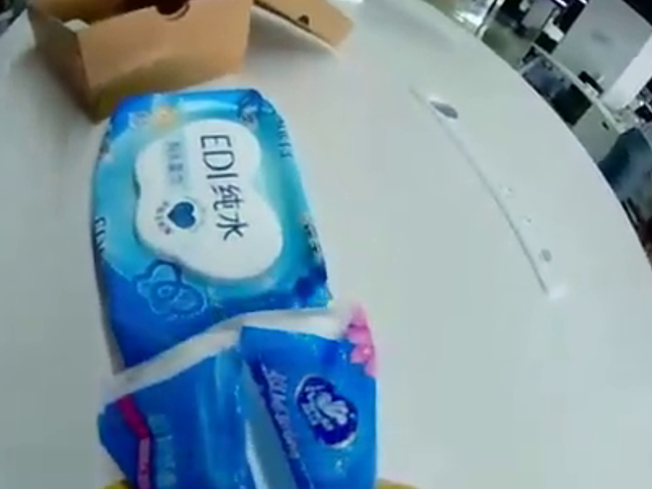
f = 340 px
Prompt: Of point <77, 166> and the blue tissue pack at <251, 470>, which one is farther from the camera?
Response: point <77, 166>

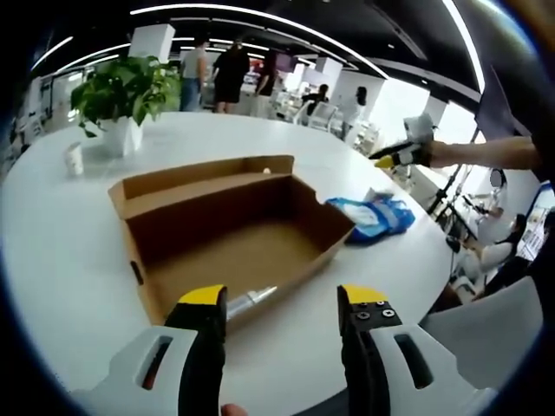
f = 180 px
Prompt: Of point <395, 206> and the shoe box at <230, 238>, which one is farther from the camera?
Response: point <395, 206>

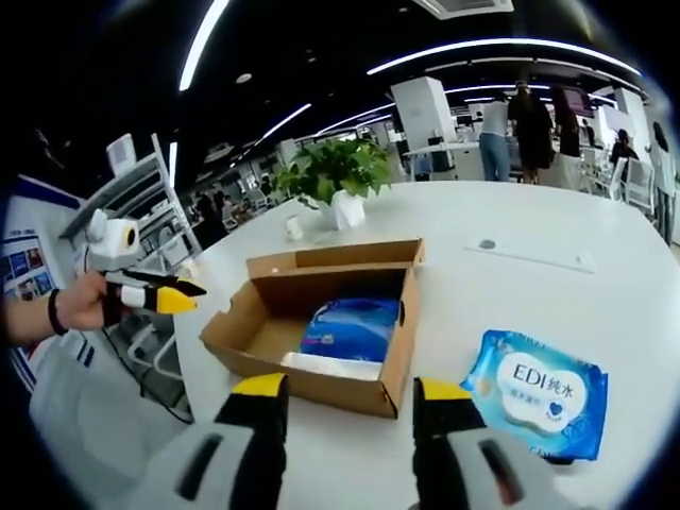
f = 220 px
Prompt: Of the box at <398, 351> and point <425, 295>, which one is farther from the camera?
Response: point <425, 295>

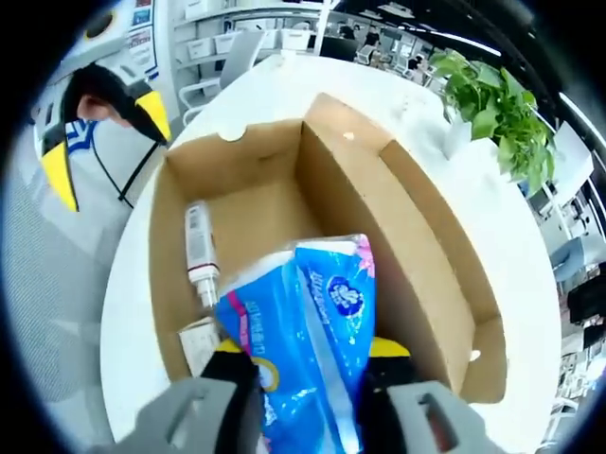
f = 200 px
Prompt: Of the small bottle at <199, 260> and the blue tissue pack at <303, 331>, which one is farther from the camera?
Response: the small bottle

